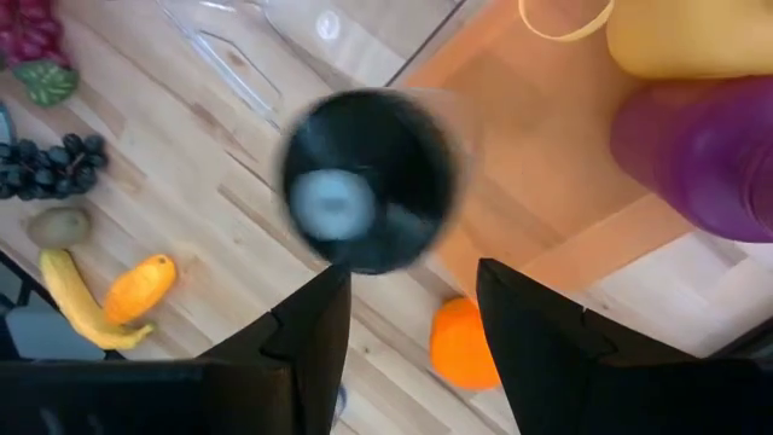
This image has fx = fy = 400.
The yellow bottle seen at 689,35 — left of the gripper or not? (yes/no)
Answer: no
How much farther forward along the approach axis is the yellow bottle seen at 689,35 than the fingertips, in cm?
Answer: 8.4 cm
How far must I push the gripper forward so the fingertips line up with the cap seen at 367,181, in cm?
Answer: 2.5 cm
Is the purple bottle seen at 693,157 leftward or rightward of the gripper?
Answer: right
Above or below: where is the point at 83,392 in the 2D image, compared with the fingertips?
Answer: below
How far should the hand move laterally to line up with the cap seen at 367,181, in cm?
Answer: left 1.6 cm
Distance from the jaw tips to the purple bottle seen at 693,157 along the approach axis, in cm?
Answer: 6.7 cm
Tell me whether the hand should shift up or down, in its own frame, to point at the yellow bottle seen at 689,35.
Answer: up
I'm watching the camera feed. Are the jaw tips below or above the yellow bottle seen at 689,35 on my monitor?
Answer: below
